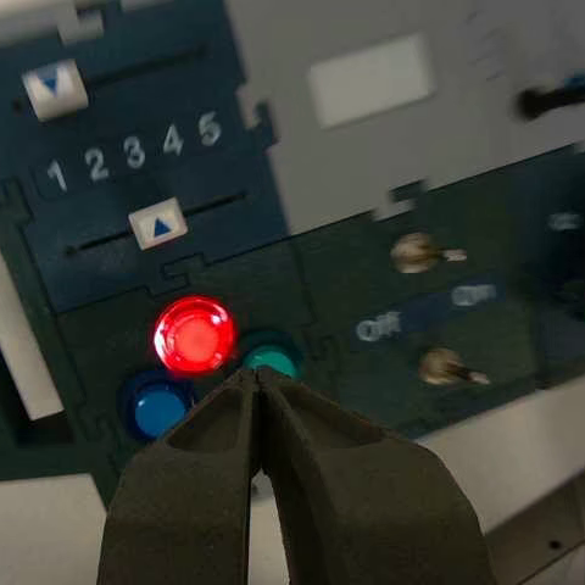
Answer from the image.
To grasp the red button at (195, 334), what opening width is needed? Approximately 1.3 inches.
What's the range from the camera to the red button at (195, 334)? The depth is 8.1 inches.
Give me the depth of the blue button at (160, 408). Around 8.2 inches.
